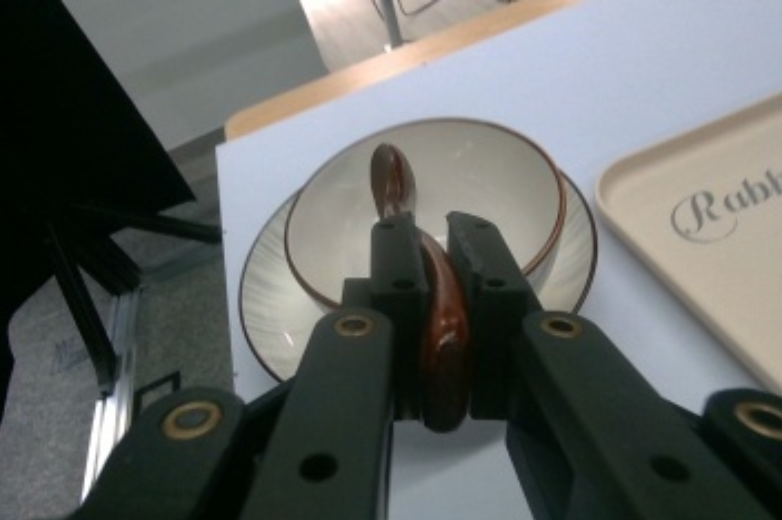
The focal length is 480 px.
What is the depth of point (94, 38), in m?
1.42
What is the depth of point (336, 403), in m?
0.06
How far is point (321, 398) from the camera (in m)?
0.06
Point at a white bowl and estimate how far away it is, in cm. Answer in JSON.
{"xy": [487, 174], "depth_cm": 22.9}
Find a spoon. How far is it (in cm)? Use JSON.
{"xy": [445, 338], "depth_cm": 8.4}
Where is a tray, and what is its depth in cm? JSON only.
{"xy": [736, 203], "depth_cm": 24.7}
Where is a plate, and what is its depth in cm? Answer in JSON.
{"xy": [281, 312], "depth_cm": 24.7}
